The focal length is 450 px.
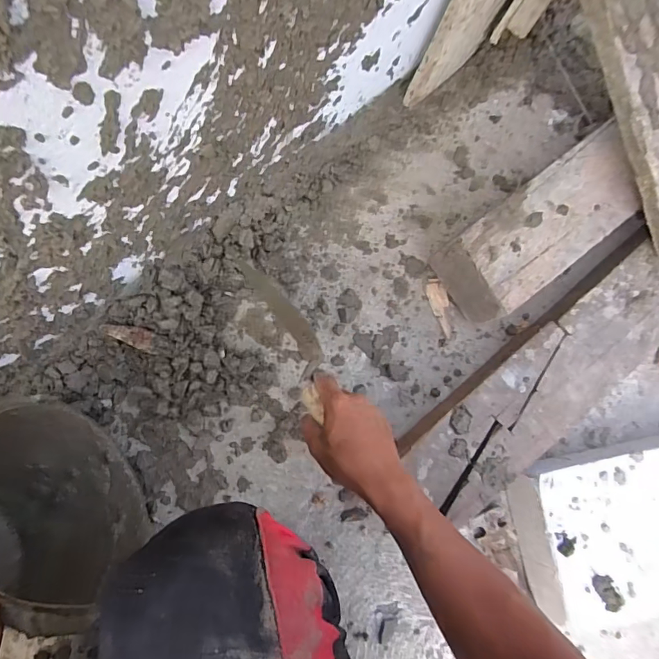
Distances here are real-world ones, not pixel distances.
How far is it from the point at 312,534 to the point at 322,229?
447mm

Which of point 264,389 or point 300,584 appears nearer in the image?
point 300,584

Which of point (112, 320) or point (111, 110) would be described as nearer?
point (111, 110)

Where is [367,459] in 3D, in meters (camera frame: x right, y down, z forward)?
(0.034, 0.131, 0.445)

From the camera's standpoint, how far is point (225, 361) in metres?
0.61

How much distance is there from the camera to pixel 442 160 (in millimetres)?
779

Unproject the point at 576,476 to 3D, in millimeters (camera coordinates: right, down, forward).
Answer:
(314, 196, 623)

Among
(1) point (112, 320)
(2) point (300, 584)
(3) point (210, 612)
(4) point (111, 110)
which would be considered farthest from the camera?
(1) point (112, 320)

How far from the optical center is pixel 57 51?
255mm

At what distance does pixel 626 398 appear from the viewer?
2.493 ft

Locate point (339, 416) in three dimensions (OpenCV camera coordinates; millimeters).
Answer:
(7, 92, 465)

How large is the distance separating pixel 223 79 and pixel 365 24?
0.678 feet

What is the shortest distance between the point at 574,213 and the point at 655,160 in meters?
0.10

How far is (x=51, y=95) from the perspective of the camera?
27.6cm

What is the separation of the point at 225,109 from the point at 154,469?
1.457 feet

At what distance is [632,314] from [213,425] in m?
0.60

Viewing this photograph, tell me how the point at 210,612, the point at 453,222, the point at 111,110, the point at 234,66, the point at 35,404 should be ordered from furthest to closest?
the point at 453,222
the point at 35,404
the point at 234,66
the point at 111,110
the point at 210,612

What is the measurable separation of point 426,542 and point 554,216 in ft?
1.59

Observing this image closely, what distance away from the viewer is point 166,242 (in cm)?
55.2

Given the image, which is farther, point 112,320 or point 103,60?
point 112,320

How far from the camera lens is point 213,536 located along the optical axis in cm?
23.2

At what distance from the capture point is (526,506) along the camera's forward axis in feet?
2.08

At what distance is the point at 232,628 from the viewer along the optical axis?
20.4 centimetres
